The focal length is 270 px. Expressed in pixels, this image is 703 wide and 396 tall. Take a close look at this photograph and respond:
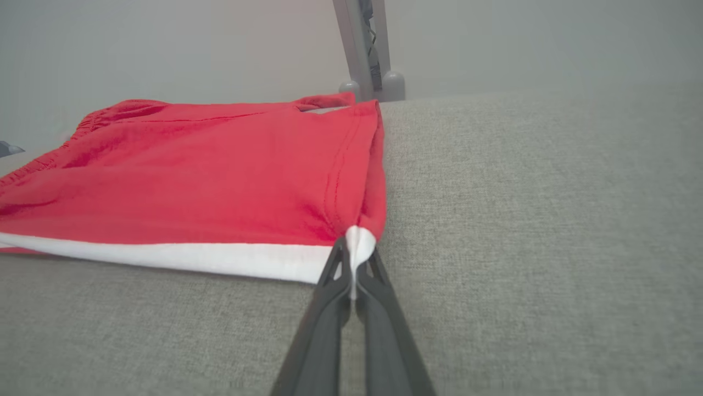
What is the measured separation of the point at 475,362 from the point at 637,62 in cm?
52.6

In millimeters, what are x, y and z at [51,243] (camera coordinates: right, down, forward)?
(-202, 15, 174)

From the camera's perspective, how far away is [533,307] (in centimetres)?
10.7

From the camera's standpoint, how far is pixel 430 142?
0.184 m

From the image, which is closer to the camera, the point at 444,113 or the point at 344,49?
the point at 444,113

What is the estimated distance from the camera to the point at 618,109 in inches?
6.64

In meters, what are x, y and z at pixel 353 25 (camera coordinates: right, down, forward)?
(0.004, -0.283, 0.387)

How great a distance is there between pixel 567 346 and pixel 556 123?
0.144 meters

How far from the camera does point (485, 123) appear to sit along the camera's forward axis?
0.611ft

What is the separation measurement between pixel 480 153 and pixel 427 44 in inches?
12.67

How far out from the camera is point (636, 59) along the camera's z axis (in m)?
0.357

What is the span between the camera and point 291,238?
141 millimetres

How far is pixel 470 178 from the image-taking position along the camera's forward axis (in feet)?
0.516

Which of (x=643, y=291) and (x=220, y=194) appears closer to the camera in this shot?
(x=643, y=291)

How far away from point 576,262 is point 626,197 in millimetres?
52

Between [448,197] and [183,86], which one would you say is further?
[183,86]

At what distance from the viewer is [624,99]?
0.173 metres
